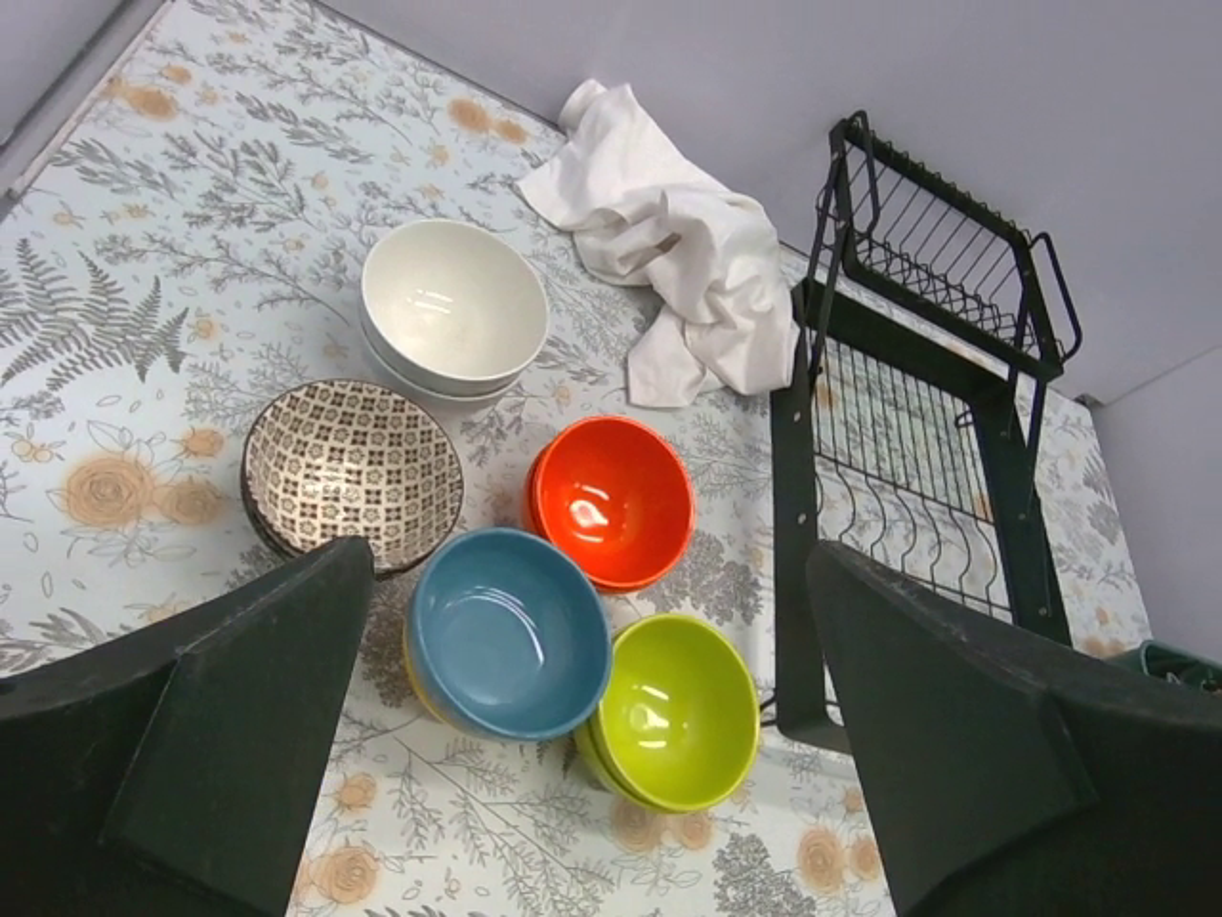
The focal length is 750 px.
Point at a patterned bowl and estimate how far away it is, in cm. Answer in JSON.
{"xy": [340, 459], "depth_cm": 44.8}
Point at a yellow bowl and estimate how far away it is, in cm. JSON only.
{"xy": [676, 717], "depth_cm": 47.3}
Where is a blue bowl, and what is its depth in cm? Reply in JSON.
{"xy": [506, 625], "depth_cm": 43.3}
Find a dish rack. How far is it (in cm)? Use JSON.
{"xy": [905, 449], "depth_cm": 75.5}
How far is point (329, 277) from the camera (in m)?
0.532
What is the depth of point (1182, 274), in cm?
82.7
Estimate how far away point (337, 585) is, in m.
0.132
